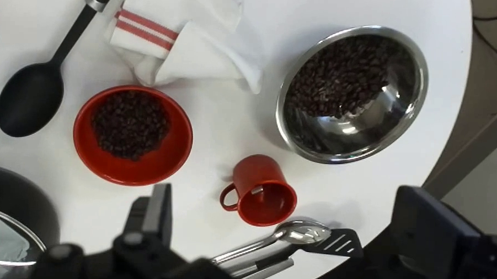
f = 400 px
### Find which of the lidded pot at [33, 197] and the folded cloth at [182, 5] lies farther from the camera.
the lidded pot

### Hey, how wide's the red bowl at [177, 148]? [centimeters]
16.3 centimeters

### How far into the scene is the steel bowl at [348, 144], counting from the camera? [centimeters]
61.8 centimeters

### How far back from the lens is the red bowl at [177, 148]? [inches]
23.8 inches

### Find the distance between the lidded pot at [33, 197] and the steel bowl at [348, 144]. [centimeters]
49.2 centimeters

